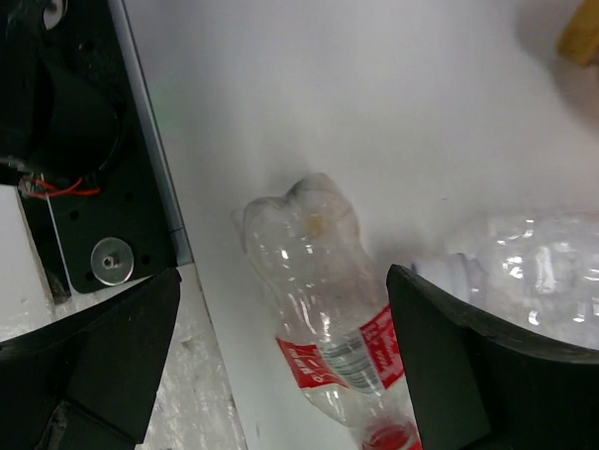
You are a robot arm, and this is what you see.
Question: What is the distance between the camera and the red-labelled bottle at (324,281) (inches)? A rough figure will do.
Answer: Somewhere near 7 inches.

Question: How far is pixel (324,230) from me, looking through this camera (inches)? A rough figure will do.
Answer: It's 7 inches away.

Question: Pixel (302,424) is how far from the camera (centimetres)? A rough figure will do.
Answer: Depth: 23 centimetres.

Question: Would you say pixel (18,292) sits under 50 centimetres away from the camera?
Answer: Yes

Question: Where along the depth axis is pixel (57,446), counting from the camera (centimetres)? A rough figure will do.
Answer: That's 7 centimetres.

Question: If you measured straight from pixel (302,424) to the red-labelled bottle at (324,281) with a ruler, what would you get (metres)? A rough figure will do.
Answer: roughly 0.11 metres

